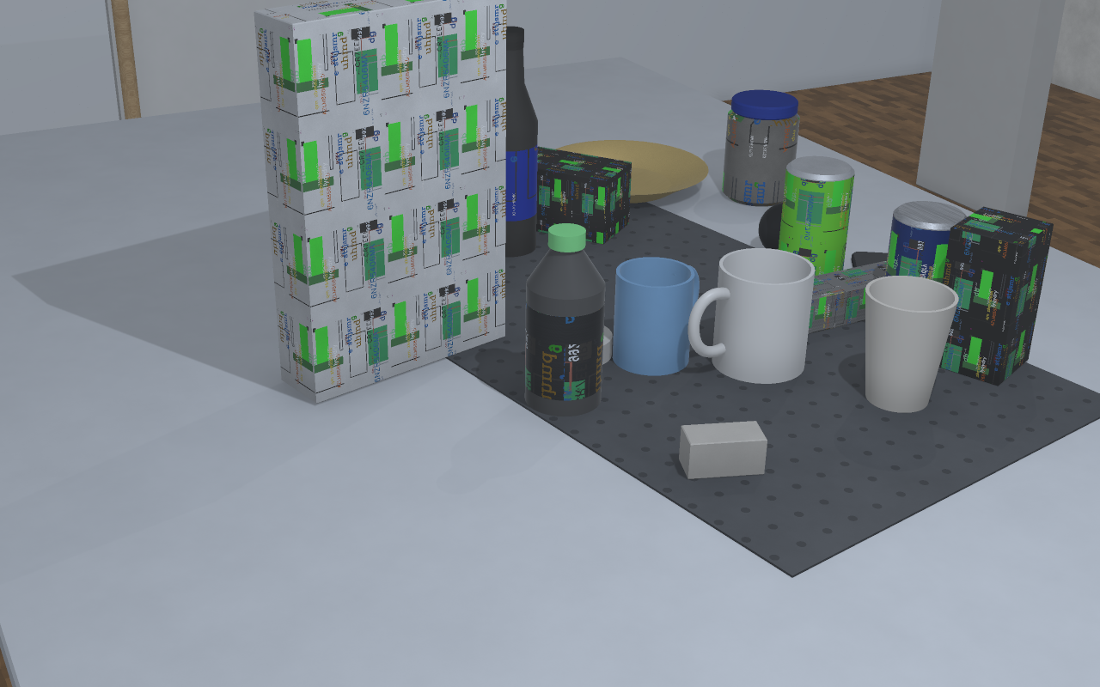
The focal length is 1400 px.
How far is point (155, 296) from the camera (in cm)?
135.5
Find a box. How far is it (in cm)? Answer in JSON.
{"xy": [383, 184], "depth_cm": 112.9}
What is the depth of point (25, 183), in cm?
163.7
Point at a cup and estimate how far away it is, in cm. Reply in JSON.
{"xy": [905, 339], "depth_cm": 112.9}
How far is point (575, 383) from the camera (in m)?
1.138
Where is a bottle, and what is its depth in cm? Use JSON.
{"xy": [565, 327], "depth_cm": 111.4}
